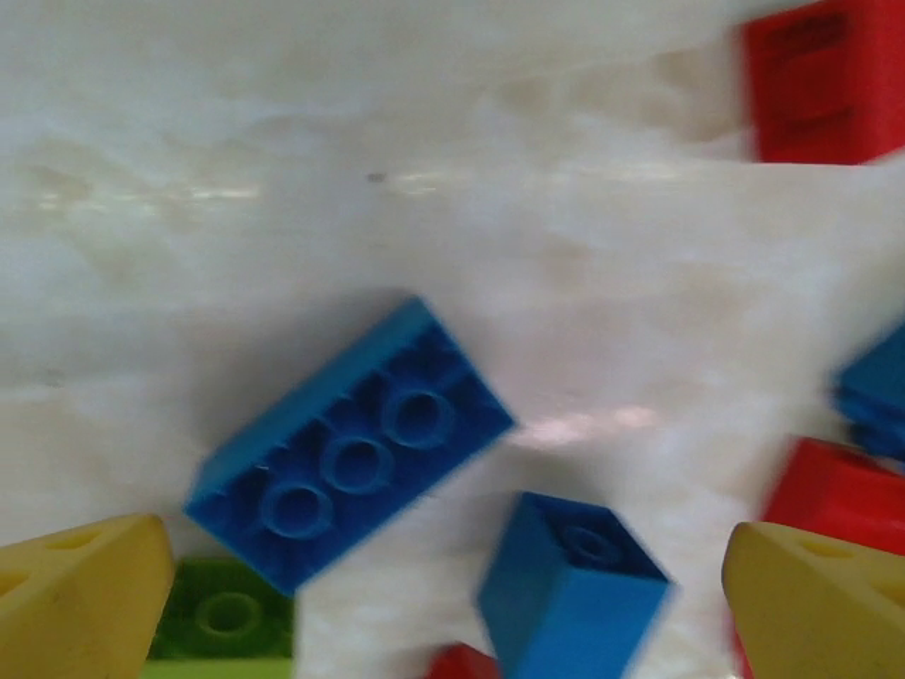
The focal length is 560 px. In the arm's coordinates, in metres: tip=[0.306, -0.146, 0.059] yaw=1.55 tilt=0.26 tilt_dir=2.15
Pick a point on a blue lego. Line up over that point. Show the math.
Blue lego: at (341, 456)
Spot straight below the gripper: (418, 461)
Error right in the image: about -0.016 m
Error up in the image: about 0.002 m
Image right, in the arm's axes = (cos(yaw), sin(yaw)) = (cos(1.55), sin(1.55)) = (0.021, 1.000)
Image up, in the arm's axes = (-sin(yaw), cos(yaw)) = (-1.000, 0.021)
Move = error right * image right + error up * image up = -0.016 * (0.021, 1.000) + 0.002 * (-1.000, 0.021) = (-0.002, -0.016) m
Target = tip + move = (0.306, -0.146) + (-0.002, -0.016) = (0.304, -0.162) m
Length of the move = sqrt((-0.002)^2 + (-0.016)^2) = 0.016 m
Already lined up (within 0.02 m)? 0.016 < 0.02, so yes
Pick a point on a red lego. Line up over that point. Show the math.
Red lego: at (835, 494)
Spot straight below the gripper: (418, 461)
Error right in the image: about 0.122 m
Error up in the image: about -0.026 m
Image right, in the arm's axes = (cos(yaw), sin(yaw)) = (cos(1.55), sin(1.55)) = (0.021, 1.000)
Image up, in the arm's axes = (-sin(yaw), cos(yaw)) = (-1.000, 0.021)
Move = error right * image right + error up * image up = 0.122 * (0.021, 1.000) + (-0.026) * (-1.000, 0.021) = (0.029, 0.121) m
Target = tip + move = (0.306, -0.146) + (0.029, 0.121) = (0.335, -0.025) m
Length of the move = sqrt(0.029^2 + 0.121^2) = 0.124 m
Already lined up (within 0.02 m)? 0.124 >= 0.02, so no
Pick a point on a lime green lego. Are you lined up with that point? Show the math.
Lime green lego: at (228, 625)
Spot straight below the gripper: (418, 461)
Error right in the image: about -0.044 m
Error up in the image: about -0.041 m
Image right, in the arm's axes = (cos(yaw), sin(yaw)) = (cos(1.55), sin(1.55)) = (0.021, 1.000)
Image up, in the arm's axes = (-sin(yaw), cos(yaw)) = (-1.000, 0.021)
Move = error right * image right + error up * image up = -0.044 * (0.021, 1.000) + (-0.041) * (-1.000, 0.021) = (0.040, -0.045) m
Target = tip + move = (0.306, -0.146) + (0.040, -0.045) = (0.346, -0.191) m
Length of the move = sqrt(0.040^2 + (-0.045)^2) = 0.060 m
Lined up (within 0.02 m)? 0.060 >= 0.02, so no
